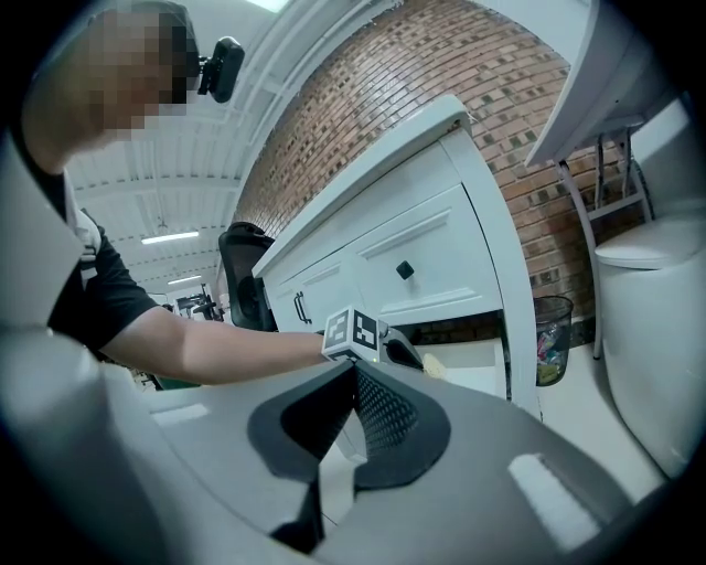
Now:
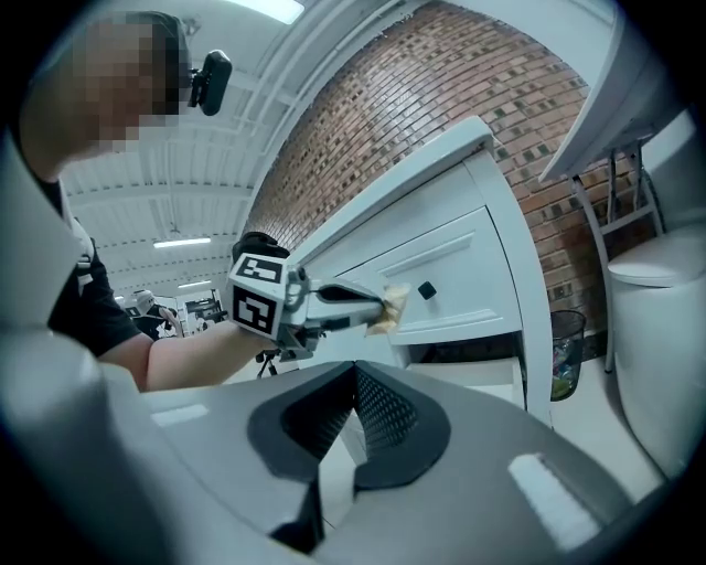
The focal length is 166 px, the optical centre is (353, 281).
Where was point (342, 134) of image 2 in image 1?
[329, 121]
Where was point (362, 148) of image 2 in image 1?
[348, 135]
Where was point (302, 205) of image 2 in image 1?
[290, 194]
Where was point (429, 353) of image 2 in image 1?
[415, 336]
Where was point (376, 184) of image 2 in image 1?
[354, 165]
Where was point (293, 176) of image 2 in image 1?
[280, 165]
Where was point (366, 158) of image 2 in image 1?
[352, 145]
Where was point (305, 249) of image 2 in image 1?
[288, 235]
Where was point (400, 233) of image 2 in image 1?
[379, 214]
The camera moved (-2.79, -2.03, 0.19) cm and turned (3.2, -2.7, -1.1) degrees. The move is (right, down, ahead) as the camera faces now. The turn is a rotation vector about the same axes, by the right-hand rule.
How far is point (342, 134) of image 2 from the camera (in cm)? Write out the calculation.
Match in image 1: (329, 121)
Lens distortion: too large to triangulate
Depth by eye ≈ 94.6 cm
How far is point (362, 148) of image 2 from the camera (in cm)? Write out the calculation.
Match in image 1: (348, 135)
Lens distortion: too large to triangulate
Depth by eye ≈ 86.9 cm
